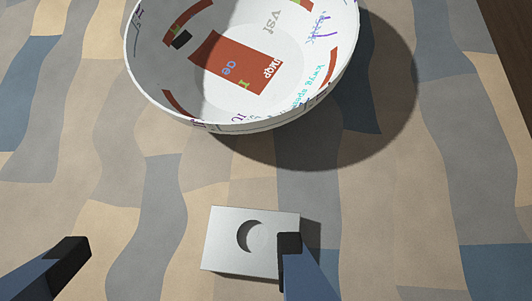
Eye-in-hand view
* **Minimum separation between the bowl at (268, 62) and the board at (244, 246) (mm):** 49
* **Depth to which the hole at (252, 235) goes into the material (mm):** 6
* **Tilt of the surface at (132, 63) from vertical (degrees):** 4
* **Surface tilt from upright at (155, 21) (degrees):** 21
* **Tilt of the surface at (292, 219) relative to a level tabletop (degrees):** 0
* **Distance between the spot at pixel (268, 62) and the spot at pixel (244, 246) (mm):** 156
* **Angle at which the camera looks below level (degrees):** 67
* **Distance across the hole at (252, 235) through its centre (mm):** 21
